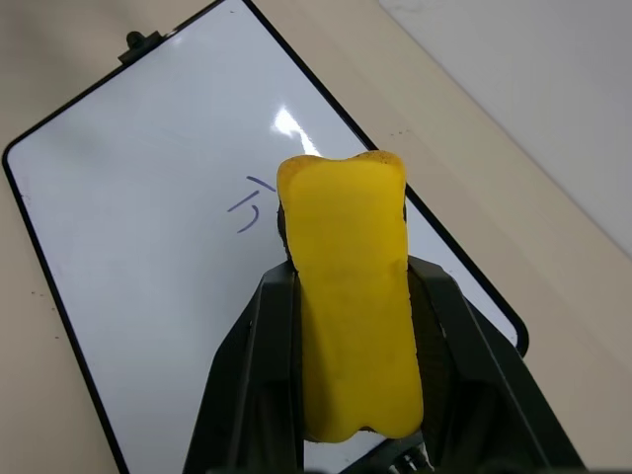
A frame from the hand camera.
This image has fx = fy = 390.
Q1. How wide do my fingers need to spread to hold the small bright yellow block eraser?
A1. 23 millimeters

Q2. Okay, and how long is the small bright yellow block eraser?
1: 116 millimeters
2: 29 millimeters
3: 234 millimeters
4: 58 millimeters
A2. 4

